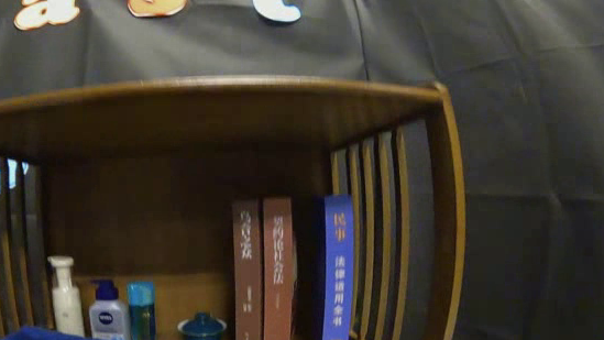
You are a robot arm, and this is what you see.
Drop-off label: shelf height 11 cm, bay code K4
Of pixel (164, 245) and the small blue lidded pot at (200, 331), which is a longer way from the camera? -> pixel (164, 245)
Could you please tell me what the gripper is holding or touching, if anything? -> Nothing that can be seen
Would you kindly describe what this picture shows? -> A brown wooden shelf with slatted sides holds several bottles, a small lidded pot and some thick books, in front of a dark, creased backdrop with colourful letters at the top.
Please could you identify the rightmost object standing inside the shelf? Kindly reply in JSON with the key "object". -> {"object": "blue book"}
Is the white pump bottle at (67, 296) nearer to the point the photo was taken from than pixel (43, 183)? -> yep
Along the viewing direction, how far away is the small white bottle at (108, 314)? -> 43.9 centimeters
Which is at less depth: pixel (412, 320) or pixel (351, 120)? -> pixel (351, 120)
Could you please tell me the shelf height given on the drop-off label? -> 11 cm
